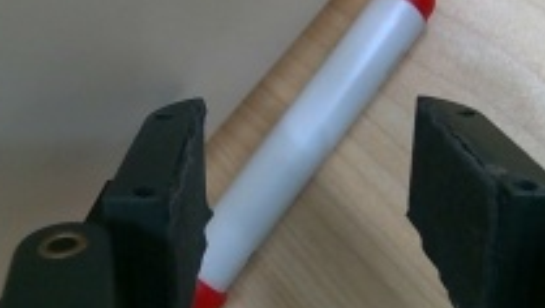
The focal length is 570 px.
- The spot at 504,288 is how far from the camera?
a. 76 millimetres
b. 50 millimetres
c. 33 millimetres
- a
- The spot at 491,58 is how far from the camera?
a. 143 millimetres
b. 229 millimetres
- a
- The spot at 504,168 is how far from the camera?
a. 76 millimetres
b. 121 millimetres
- a
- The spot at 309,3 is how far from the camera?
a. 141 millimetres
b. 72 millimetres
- a
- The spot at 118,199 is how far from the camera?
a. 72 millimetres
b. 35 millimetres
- a
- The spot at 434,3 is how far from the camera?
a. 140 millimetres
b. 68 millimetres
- a
